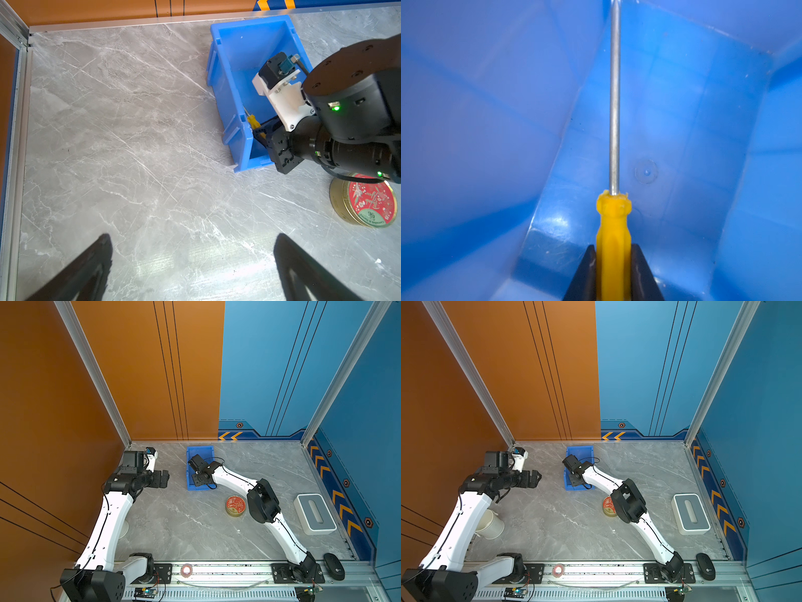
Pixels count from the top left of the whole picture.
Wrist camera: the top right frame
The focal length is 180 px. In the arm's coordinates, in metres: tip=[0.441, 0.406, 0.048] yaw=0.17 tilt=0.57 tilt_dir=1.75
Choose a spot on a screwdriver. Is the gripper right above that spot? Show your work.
Screwdriver: at (614, 218)
Where the gripper would land: (612, 253)
Error right in the image: about 0.000 m
Error up in the image: about 0.020 m
Image right, in the arm's axes = (cos(yaw), sin(yaw)) = (cos(0.17), sin(0.17)) = (0.986, 0.169)
Image up, in the arm's axes = (-sin(yaw), cos(yaw)) = (-0.169, 0.986)
Move = error right * image right + error up * image up = 0.000 * (0.986, 0.169) + 0.020 * (-0.169, 0.986) = (-0.003, 0.020) m
New position = tip + move = (0.441, 0.406) + (-0.003, 0.020) = (0.438, 0.426) m
Distance to move = sqrt((-0.003)^2 + 0.020^2) = 0.02022 m
Lined up (within 0.02 m)? 0.02022 >= 0.02, so no
